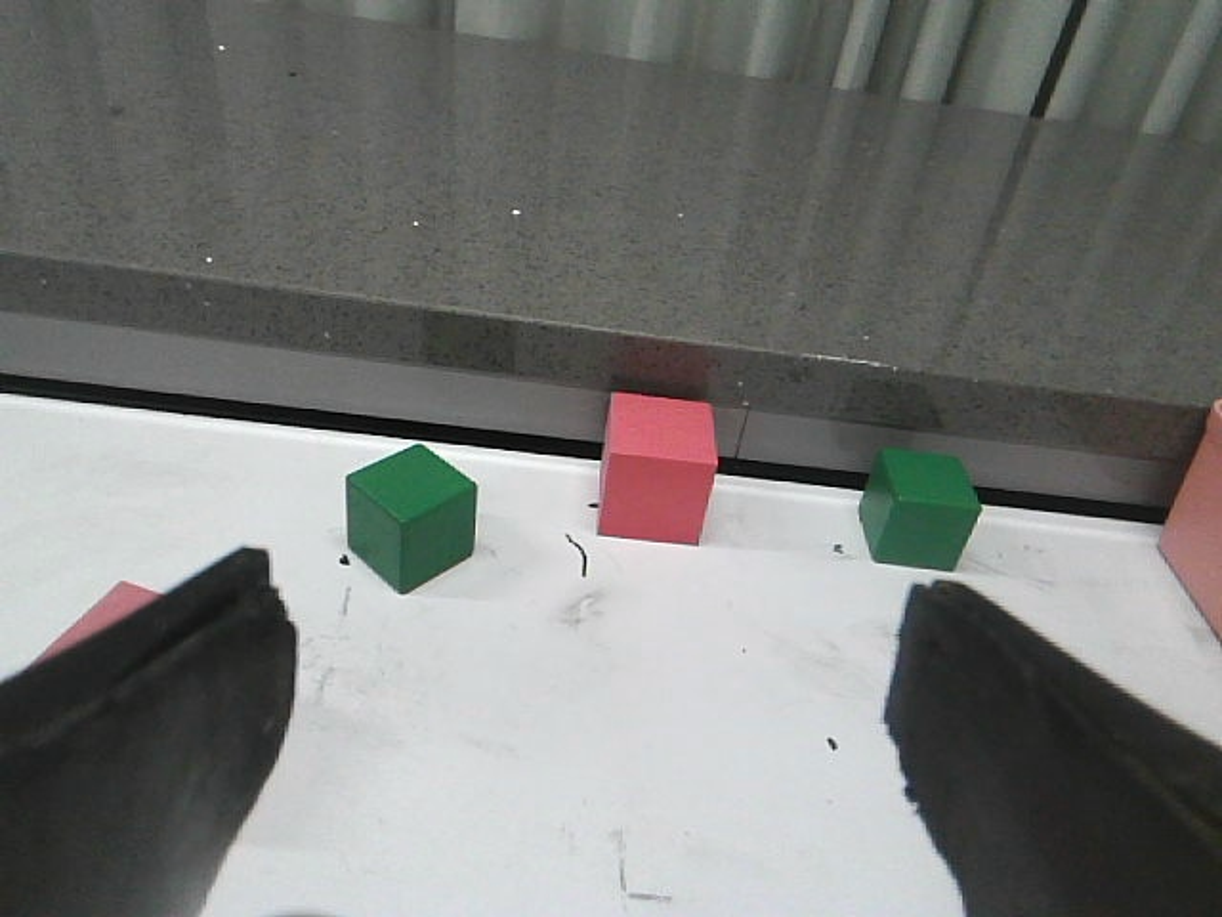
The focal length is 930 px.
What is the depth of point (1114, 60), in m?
1.083
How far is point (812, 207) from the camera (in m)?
0.749
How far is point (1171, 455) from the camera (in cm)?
58.0
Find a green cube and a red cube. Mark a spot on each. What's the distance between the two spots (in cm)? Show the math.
Green cube: at (409, 501), depth ≈ 46.4 cm
Red cube: at (659, 449), depth ≈ 50.7 cm
Offset across the image ≈ 12.8 cm
Depth offset = 50.7 - 46.4 = 4.3 cm
Total distance = √(offset across the image² + depth offset²) = √(12.8² + 4.3²) = 13.5 cm
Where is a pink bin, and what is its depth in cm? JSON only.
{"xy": [1190, 543], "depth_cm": 55.5}
